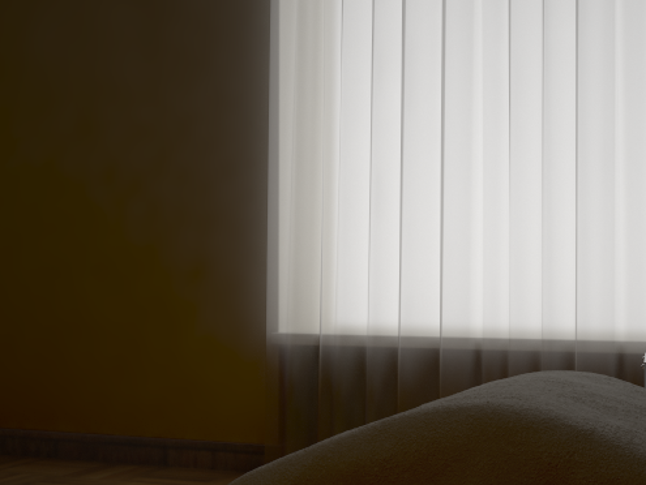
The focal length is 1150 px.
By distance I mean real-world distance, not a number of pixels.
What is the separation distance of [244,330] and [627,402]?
7.39 feet

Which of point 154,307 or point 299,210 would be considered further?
point 154,307

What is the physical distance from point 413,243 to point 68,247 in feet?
4.57

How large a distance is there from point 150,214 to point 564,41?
5.27 feet

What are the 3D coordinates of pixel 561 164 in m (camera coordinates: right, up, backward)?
(0.73, 0.24, -3.47)

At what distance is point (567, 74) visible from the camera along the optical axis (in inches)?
137

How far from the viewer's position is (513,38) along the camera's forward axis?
3.51m

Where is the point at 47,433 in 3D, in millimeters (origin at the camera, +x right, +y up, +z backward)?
(-1009, -702, -4337)

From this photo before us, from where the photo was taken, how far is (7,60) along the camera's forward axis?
4454mm

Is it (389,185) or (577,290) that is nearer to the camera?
(577,290)

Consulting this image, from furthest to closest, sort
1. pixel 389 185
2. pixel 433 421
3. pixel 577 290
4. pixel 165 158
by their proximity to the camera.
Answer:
pixel 165 158 > pixel 389 185 > pixel 577 290 > pixel 433 421

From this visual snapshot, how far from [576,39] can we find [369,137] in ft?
2.42

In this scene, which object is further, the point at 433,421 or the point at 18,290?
the point at 18,290

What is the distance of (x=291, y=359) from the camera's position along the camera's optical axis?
149 inches

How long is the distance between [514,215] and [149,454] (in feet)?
5.25

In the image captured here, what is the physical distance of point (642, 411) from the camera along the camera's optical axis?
185cm

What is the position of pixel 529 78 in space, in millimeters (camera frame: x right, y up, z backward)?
(636, 505, -3511)

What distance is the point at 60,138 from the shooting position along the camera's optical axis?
4341mm

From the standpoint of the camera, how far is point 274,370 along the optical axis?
3.86 meters

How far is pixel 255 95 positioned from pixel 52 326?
1.17 metres

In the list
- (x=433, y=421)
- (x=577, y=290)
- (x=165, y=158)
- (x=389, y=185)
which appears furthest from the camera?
(x=165, y=158)

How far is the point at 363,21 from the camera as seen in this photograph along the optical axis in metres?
3.76

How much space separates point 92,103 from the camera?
4.29m
